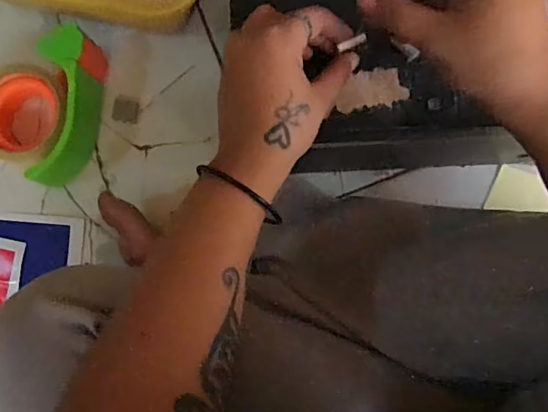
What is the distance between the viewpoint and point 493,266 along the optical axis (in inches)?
14.81

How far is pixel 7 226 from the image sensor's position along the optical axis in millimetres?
487

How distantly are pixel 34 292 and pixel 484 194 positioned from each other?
0.403m

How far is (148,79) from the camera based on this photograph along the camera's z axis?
1.686 feet

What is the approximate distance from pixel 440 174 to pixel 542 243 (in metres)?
0.140

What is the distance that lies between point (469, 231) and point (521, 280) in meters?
0.058

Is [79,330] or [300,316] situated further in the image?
[300,316]

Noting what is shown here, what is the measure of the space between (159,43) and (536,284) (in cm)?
40.2

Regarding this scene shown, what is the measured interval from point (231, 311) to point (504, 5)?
0.207m

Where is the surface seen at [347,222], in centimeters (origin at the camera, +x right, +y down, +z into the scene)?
(6.3, 1.5, 43.9)

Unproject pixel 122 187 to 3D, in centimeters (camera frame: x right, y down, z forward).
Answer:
(-15.6, -1.9, 49.4)

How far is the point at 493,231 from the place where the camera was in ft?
1.303

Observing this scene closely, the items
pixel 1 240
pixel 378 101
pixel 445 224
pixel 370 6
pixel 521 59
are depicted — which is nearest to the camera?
pixel 521 59

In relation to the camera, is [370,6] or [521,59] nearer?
[521,59]

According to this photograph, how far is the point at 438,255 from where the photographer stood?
0.399 metres

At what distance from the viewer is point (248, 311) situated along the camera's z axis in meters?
0.370

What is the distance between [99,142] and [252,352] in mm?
274

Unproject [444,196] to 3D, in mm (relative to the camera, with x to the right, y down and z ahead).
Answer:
(161, -8, 490)

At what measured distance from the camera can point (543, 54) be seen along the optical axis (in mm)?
264

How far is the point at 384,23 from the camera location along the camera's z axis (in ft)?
0.968

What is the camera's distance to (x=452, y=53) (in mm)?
275

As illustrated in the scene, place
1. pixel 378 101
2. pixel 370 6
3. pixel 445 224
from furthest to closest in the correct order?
pixel 445 224
pixel 378 101
pixel 370 6

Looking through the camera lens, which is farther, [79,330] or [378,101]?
[378,101]
